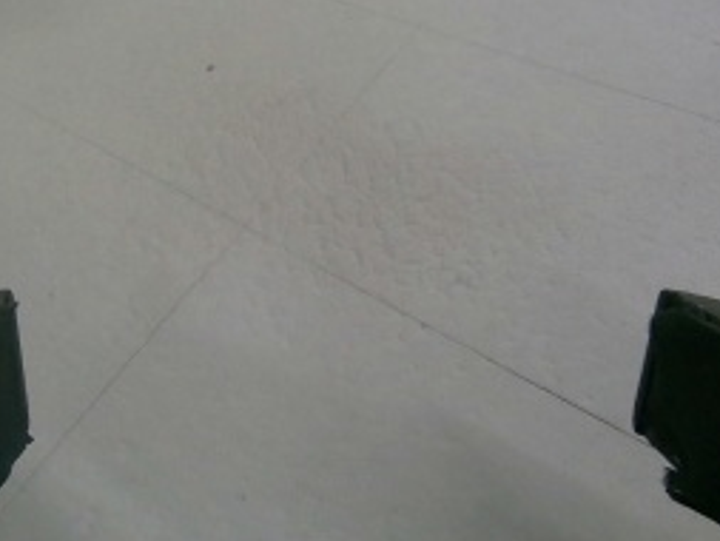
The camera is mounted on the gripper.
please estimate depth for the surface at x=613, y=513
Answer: 13 centimeters
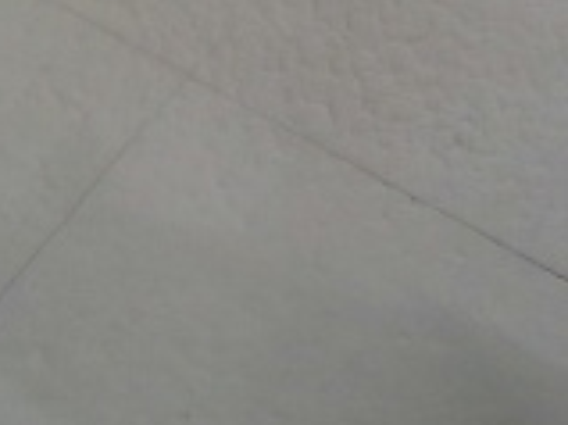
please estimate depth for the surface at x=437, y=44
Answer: 17 centimeters
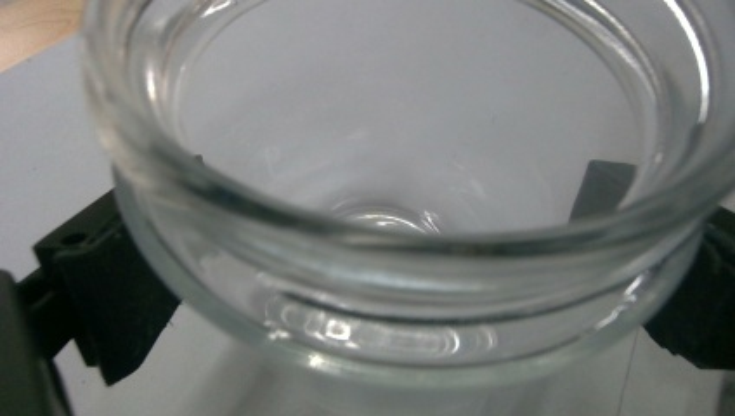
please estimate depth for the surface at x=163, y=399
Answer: 11 centimeters
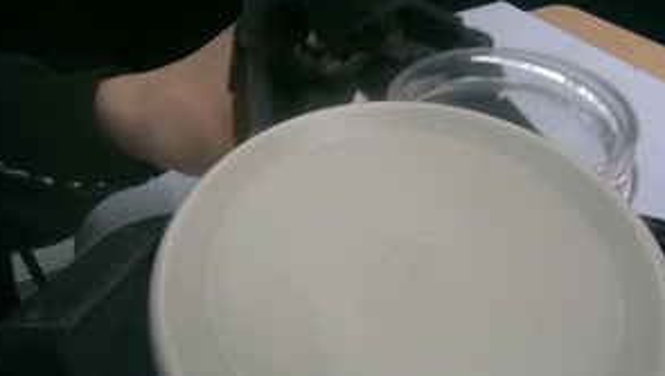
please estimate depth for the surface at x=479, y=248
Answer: 7 centimeters
